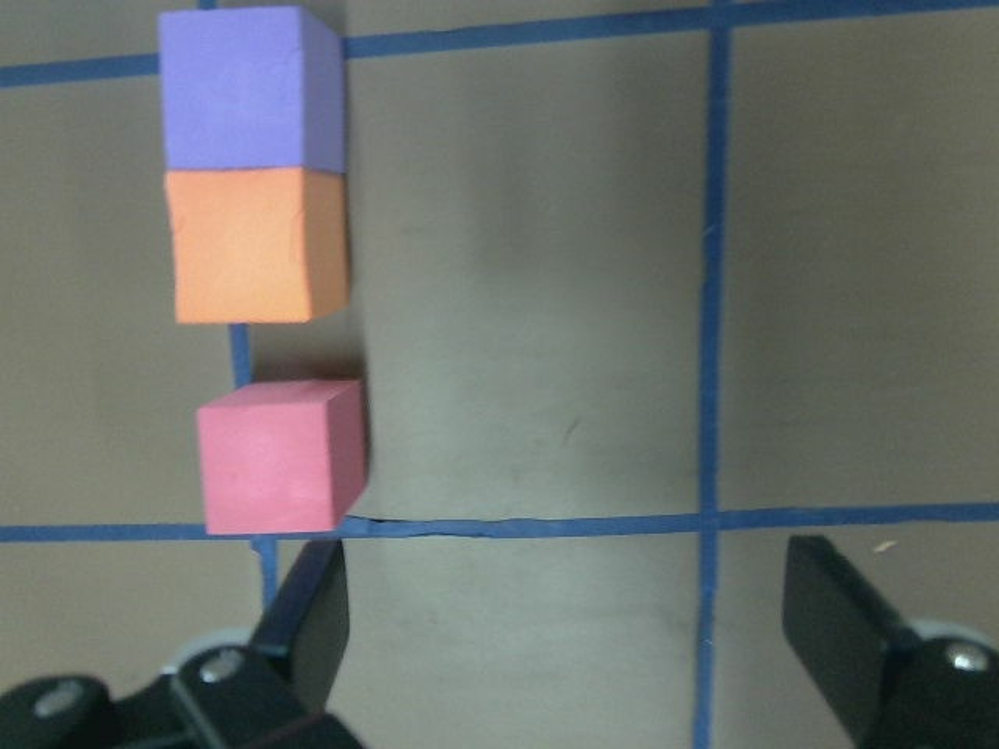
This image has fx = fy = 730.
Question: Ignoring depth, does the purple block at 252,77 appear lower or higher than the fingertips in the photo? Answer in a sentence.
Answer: The purple block at 252,77 is higher in the photo.

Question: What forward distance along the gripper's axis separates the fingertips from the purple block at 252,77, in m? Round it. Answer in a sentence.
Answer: The approach-axis offset between the TCP and the purple block at 252,77 is 0.15 meters.

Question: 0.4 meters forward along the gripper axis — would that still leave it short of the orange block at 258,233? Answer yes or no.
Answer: no

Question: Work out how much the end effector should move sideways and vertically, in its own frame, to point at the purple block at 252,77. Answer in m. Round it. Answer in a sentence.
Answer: To line the gripper up with the purple block at 252,77 in its own frame, it should move 0.12 meters left and 0.12 meters up.

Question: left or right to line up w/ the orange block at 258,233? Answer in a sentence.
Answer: To line up with the orange block at 258,233, the gripper must shift left.

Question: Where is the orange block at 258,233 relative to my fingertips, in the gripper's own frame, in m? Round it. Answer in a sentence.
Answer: Measured from the fingertips in the gripper's own frame, the orange block at 258,233 lies 0.12 meters left, 0.07 meters up and 0.15 meters forward.

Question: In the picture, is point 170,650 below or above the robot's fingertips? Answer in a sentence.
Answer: Point 170,650 appears below the robot's fingertips in the picture.

